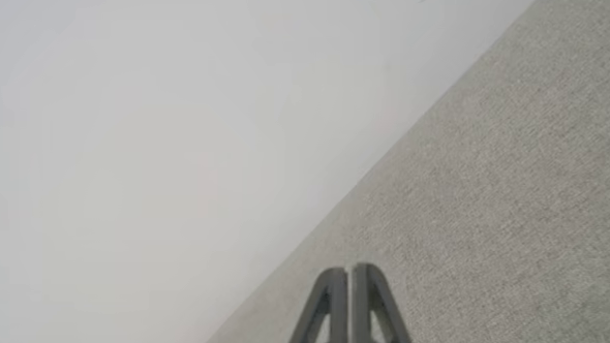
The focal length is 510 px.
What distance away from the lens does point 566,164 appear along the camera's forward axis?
0.728 ft

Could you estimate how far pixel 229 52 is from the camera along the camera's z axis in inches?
21.90

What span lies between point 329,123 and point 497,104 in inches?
12.55

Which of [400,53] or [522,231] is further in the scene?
[400,53]

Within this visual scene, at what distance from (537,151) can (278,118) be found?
0.386 m

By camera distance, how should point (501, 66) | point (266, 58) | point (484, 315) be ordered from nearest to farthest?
point (484, 315) < point (501, 66) < point (266, 58)

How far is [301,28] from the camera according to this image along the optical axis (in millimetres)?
547

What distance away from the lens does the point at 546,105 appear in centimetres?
26.0

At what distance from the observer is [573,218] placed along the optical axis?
7.97 inches

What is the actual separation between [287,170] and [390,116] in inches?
5.59

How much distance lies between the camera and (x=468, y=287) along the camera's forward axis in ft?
0.765

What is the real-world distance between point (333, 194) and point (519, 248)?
1.432 ft

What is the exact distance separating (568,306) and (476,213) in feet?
0.261

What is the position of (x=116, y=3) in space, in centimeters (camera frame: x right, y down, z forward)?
(-18.7, -16.7, 52.3)

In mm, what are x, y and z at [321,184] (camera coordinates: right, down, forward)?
(22, 17, 652)

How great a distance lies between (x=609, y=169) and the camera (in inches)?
7.87

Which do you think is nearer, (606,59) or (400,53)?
(606,59)

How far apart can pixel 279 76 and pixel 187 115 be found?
11.0 centimetres

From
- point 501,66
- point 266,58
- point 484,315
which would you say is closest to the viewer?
point 484,315

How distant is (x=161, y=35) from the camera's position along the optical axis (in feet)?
1.784

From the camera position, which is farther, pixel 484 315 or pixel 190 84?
pixel 190 84

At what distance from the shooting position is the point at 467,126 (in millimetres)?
316

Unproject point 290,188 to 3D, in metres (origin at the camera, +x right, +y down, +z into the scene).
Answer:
(-0.018, 0.022, 0.637)
